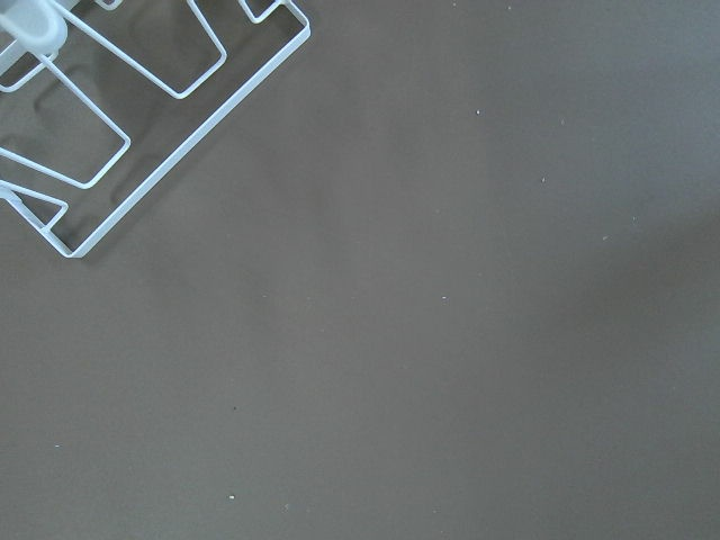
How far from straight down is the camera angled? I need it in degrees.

2°.

